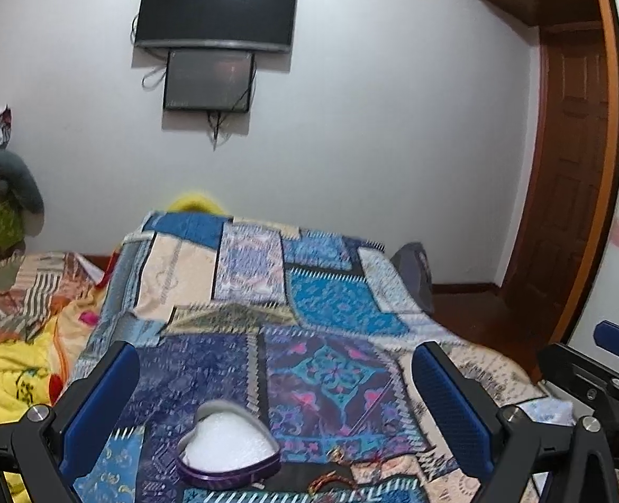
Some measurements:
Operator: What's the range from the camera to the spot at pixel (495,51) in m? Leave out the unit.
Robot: 1.55
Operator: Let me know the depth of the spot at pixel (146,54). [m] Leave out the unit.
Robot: 1.17
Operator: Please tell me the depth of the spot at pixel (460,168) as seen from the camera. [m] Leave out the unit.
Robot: 1.78
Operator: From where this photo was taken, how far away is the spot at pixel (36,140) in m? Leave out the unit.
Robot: 1.14
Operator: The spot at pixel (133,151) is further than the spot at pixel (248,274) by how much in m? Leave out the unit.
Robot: 0.55
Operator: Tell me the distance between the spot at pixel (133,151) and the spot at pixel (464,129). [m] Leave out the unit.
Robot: 1.82
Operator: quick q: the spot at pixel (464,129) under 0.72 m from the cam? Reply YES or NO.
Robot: NO
